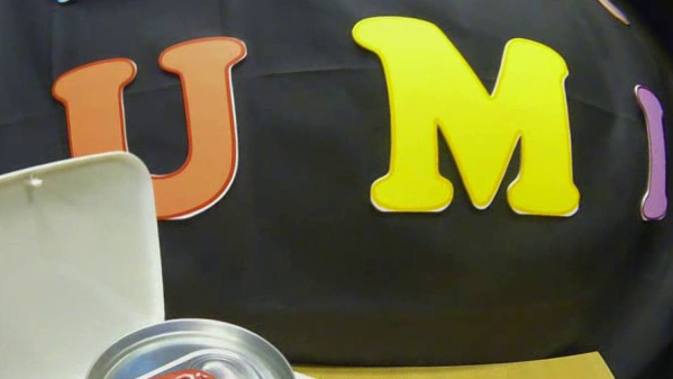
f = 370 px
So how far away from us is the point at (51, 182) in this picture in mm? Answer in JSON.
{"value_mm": 151}
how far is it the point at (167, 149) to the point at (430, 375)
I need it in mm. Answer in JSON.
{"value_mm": 595}
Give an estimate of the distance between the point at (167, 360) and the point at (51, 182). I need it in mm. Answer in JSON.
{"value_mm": 144}
